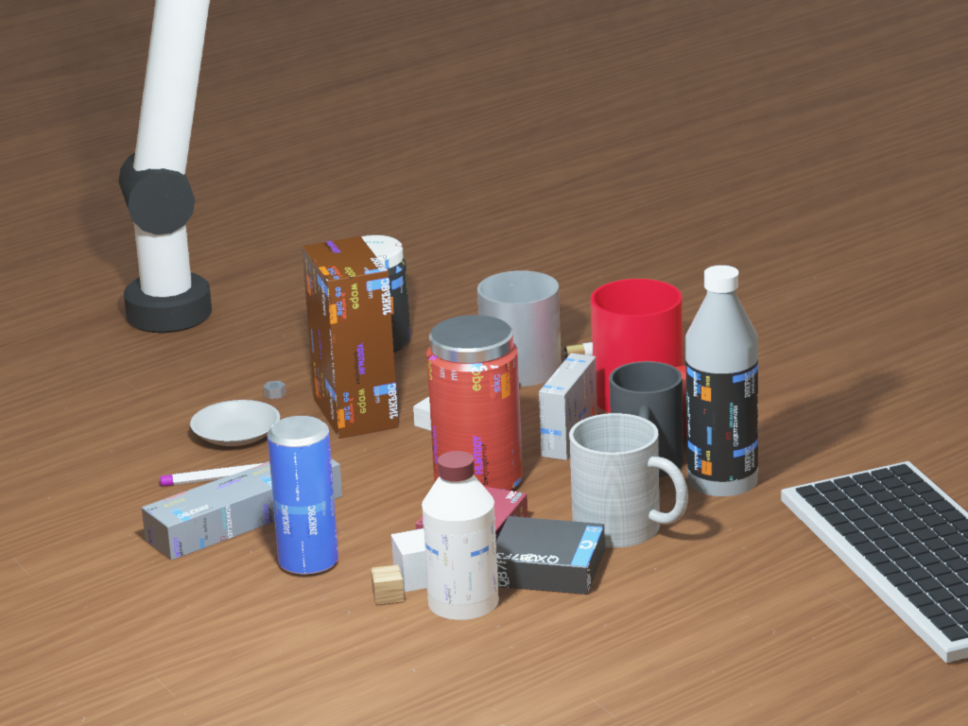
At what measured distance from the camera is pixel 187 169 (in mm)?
3233

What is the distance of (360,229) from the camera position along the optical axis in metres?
3.043

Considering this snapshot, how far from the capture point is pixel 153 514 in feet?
7.824

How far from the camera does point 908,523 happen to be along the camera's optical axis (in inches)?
92.46

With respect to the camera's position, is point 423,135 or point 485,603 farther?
point 423,135

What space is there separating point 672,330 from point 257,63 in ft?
3.838

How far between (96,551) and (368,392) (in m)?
0.321

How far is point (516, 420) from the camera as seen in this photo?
2441 millimetres

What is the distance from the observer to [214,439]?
2.552 meters

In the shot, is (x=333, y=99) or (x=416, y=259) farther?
(x=333, y=99)

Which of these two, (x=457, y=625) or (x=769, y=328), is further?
(x=769, y=328)

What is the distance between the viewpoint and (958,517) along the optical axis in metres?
2.354

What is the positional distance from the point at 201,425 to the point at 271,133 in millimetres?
813

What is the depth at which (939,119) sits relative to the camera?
10.745 feet

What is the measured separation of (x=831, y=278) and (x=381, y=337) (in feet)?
1.869

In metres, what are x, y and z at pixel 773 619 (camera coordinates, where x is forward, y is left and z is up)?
(2.246, -0.242, -0.215)

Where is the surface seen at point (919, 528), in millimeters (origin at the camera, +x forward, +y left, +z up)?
(2340, -379, -145)
